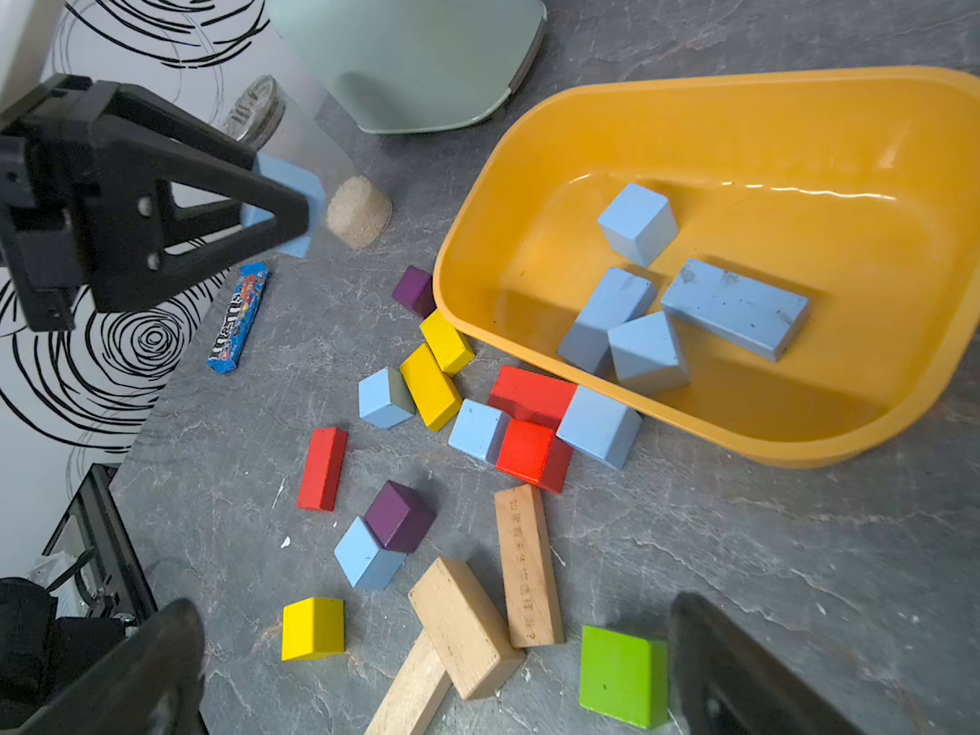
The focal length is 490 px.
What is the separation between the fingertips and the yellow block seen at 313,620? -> ~26.1 cm
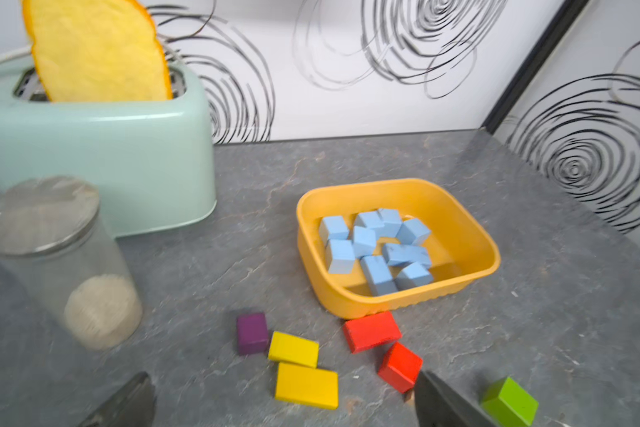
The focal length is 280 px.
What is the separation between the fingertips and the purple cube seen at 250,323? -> ~19.7 cm
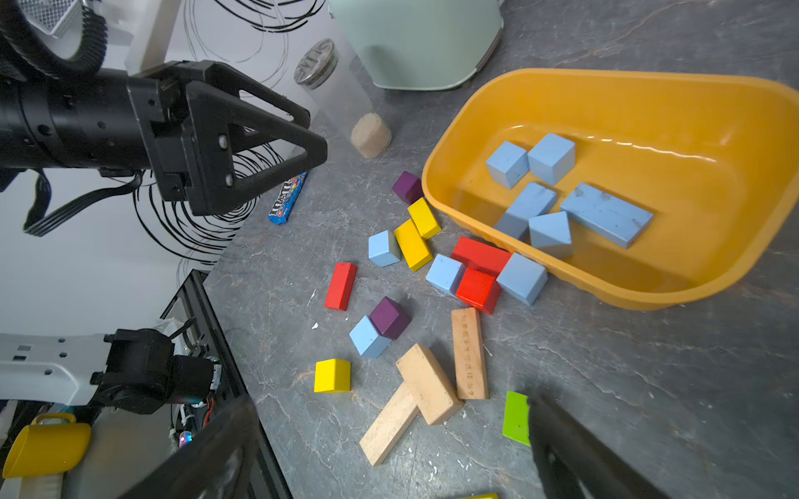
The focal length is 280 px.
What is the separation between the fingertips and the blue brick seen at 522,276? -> ~19.0 cm
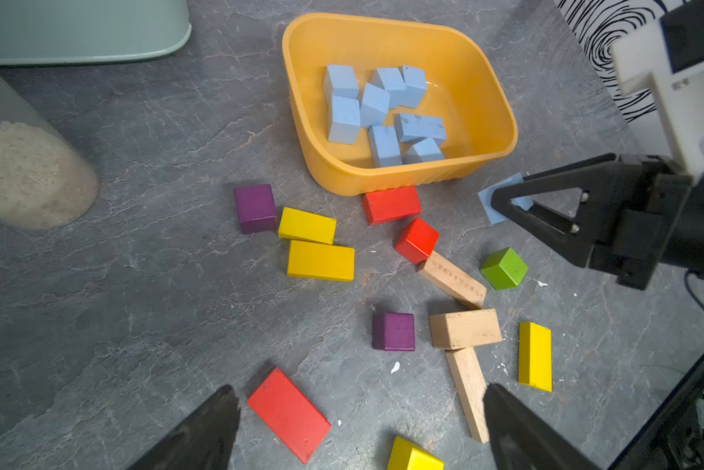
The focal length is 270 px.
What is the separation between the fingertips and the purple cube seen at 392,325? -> ~13.5 cm
